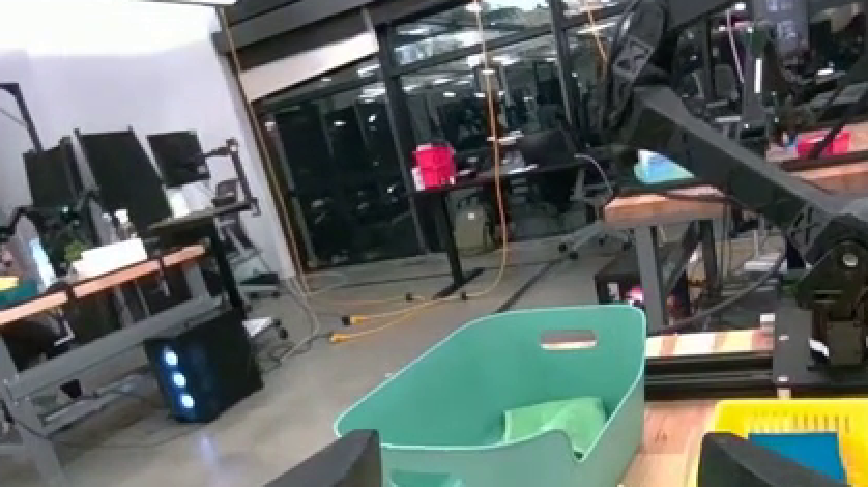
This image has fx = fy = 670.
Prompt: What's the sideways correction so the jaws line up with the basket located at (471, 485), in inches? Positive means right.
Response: -0.8

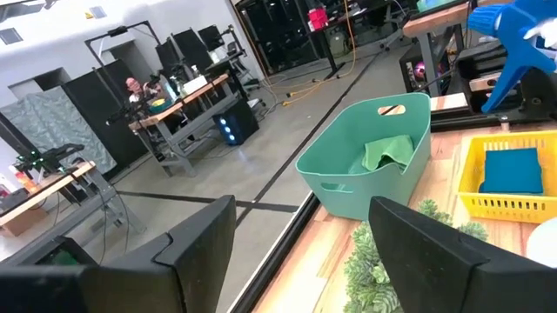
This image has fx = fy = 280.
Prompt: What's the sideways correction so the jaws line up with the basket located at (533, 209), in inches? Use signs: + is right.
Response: 12.1

